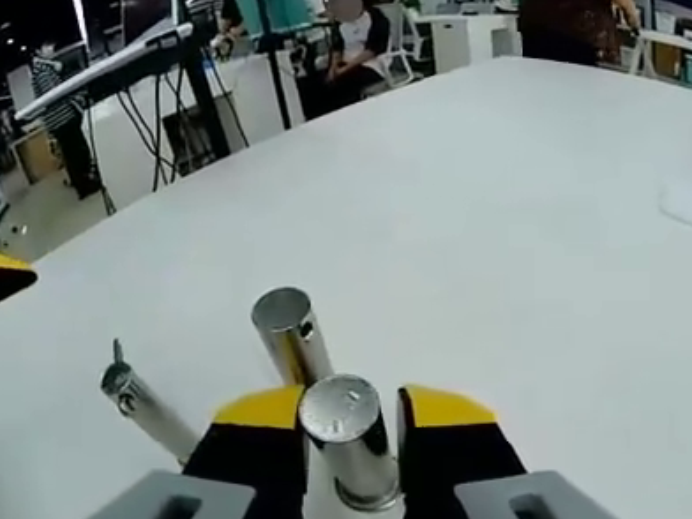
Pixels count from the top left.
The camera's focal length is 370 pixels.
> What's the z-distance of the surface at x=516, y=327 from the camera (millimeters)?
about 168 millimeters
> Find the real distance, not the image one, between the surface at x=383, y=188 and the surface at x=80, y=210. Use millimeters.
about 3170 millimeters
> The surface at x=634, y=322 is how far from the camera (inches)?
about 5.8 inches
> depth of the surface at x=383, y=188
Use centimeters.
about 30.4 centimeters
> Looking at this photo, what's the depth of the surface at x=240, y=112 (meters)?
about 1.809 meters
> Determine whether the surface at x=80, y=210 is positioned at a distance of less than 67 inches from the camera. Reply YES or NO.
NO
